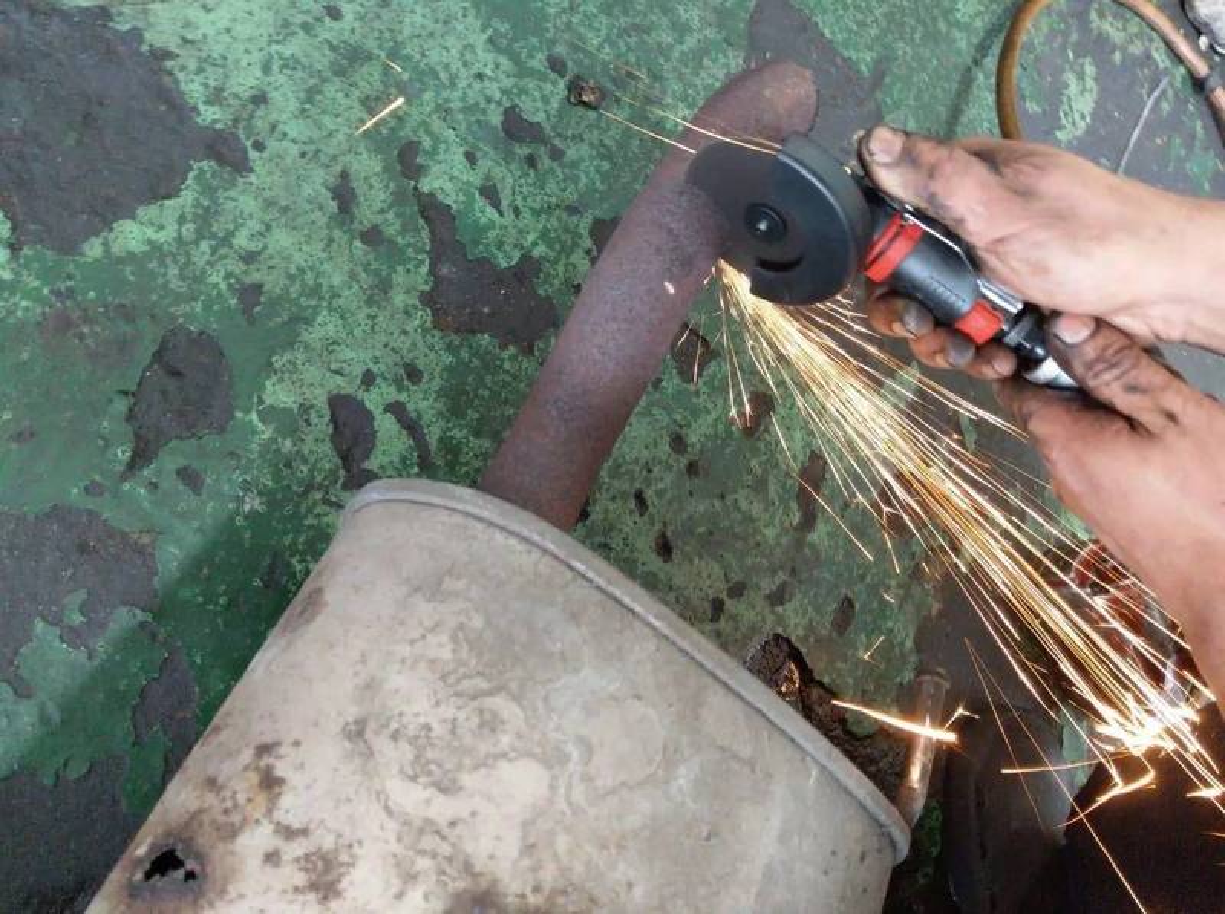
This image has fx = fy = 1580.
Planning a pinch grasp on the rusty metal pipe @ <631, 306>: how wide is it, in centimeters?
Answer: I'd say 4 cm.
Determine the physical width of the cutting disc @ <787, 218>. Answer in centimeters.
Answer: Probably around 8 cm.
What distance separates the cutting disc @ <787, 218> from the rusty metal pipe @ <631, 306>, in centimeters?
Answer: Estimated: 7 cm.
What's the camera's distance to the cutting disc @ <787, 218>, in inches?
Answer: Maybe 26 in.
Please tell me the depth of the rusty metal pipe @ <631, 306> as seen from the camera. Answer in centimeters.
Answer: It's roughly 67 cm from the lens.
